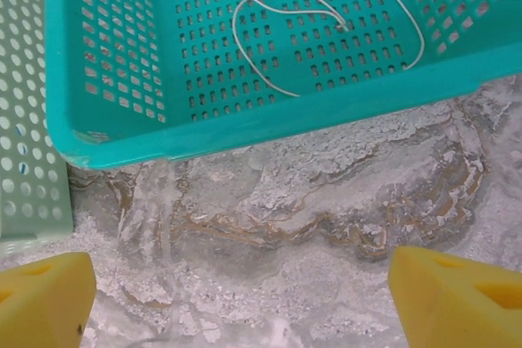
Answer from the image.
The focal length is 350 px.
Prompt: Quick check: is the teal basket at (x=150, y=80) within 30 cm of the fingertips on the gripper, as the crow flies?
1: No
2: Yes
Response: 2

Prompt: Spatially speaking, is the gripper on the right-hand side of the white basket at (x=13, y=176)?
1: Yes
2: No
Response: 1

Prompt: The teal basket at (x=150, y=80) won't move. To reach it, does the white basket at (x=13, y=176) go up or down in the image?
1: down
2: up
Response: 2

